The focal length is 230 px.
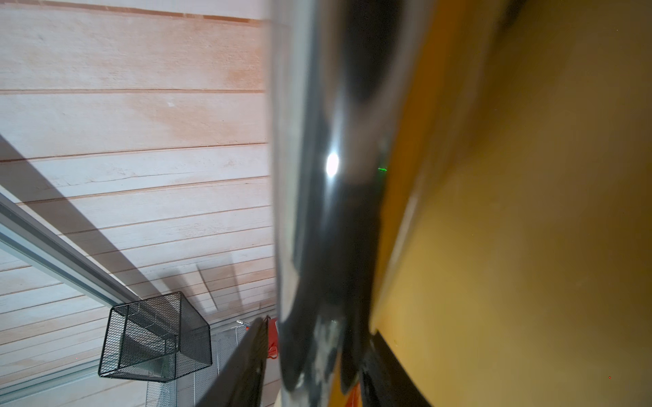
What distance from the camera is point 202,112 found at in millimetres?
277

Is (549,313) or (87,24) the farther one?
(87,24)

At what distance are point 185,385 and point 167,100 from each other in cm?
87.4

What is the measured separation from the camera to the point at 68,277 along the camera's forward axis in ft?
1.161

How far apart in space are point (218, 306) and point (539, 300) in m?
0.835

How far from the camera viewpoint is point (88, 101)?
0.236 meters

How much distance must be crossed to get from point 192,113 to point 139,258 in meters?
0.339

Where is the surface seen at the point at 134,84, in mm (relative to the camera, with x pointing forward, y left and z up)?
(237, 185, 113)

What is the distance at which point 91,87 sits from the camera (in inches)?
8.98

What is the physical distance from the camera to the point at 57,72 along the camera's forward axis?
212 mm

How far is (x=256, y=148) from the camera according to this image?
0.338 m

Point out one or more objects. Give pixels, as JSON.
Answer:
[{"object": "shiny metal shaft", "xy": [328, 176]}]

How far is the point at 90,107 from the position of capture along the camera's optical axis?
0.240 metres

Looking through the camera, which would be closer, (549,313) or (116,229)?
(549,313)

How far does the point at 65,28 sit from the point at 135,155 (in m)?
0.132

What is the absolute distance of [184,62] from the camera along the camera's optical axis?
23.5 cm

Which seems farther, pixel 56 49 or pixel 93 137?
pixel 93 137

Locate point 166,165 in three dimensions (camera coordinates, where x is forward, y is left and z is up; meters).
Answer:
(0.317, 0.204, 0.045)
